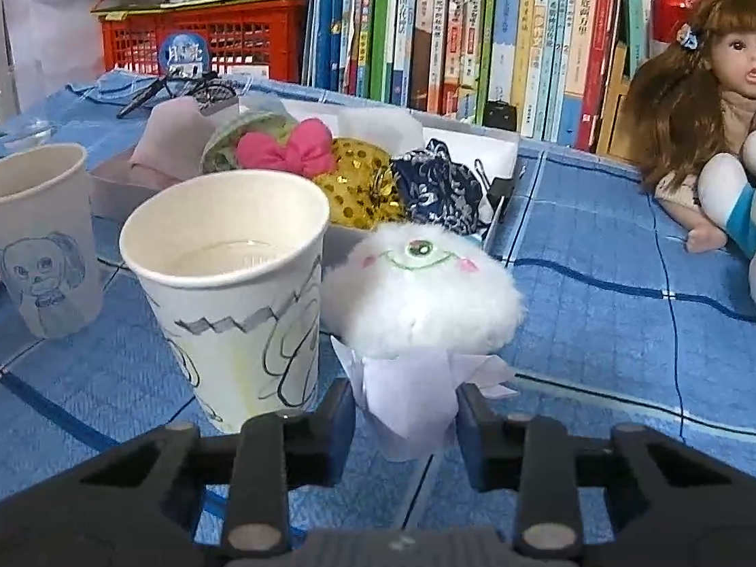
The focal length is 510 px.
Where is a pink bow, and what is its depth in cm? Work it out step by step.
Location: (306, 154)
Opposite edges: (238, 164), (332, 143)
Apparent size = √((332 − 238)² + (164 − 143)²) = 96 px
Real size ≈ 6.0 cm
Depth = focal length × real size / apparent size = 510 × 6.0 / 96 = 31.9 cm
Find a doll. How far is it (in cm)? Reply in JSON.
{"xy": [736, 71], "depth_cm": 34.5}
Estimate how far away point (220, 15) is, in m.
0.565
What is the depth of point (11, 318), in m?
0.238
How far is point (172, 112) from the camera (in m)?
0.353
